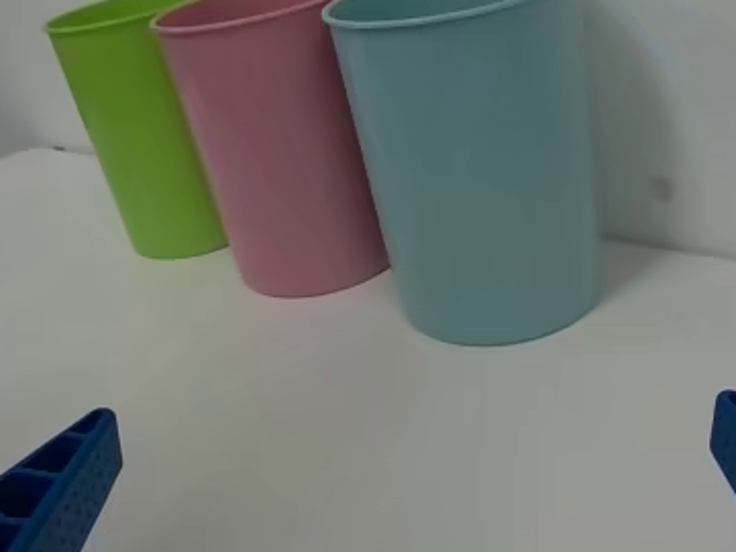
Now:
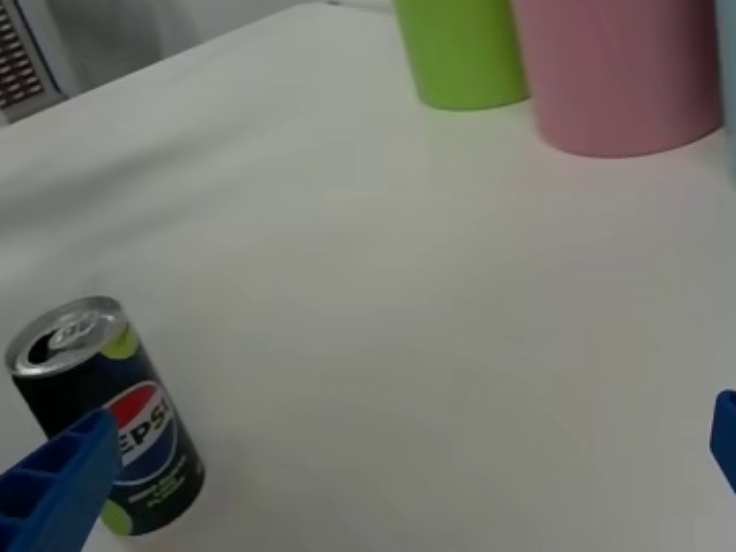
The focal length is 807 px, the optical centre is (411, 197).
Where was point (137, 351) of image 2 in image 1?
out of view
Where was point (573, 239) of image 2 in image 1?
[261, 381]
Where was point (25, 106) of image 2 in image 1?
out of view
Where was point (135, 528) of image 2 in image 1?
out of view
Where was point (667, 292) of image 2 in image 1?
[336, 424]
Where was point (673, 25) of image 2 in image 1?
[340, 180]
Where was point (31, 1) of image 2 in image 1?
out of view
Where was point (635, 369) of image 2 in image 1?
[301, 503]
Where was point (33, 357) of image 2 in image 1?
out of view
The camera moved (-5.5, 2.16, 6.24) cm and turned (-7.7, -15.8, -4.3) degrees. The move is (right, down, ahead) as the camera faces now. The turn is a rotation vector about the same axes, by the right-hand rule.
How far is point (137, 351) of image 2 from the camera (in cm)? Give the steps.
In image 1: out of view, so can't triangulate
Depth by eye ≈ 34.8 cm
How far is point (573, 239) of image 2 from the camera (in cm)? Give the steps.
In image 1: (261, 381)
Lens distortion: small
With the camera's turn undone = (261, 381) rotated by (7.7, 15.8, 4.3) degrees = (477, 264)
Parallax in x = 477 - 573 = -96 px
Pixels from centre = 477 - 411 = 66 px
Depth = (focal length * move right - pixels from centre * move ahead) / parallax = (807 * (-5.5) - 66 * 6.24) / (-96) = (-4438.5 - 411.84) / (-96) = -4850.34 / (-96) = 50.5 cm
